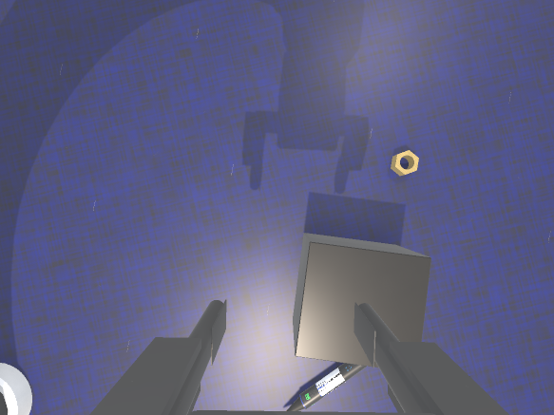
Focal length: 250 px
I want to know how far the nut at pixel (410, 160) is from the point at (186, 295).
Answer:
318 mm
I want to know how far the marker at pixel (325, 386) is from the box at pixel (360, 283).
Answer:
152 mm
I want to know how far the point at (51, 249) is from the point at (256, 124).
Answer:
295 mm
I want to know how far the point at (64, 79) is from the point at (196, 198).
Answer:
224 mm
I want to know how far the point at (343, 233) is from the point at (514, 396).
Answer:
283 mm
Find the distance between the marker at pixel (325, 386) and the camera.
Answer:
298 mm
Measured from the camera, is the box at pixel (360, 283) farther than the nut at pixel (410, 160)?
Answer:
No
How far away from the viewer does the point at (514, 396) sit?
Answer:
305 mm
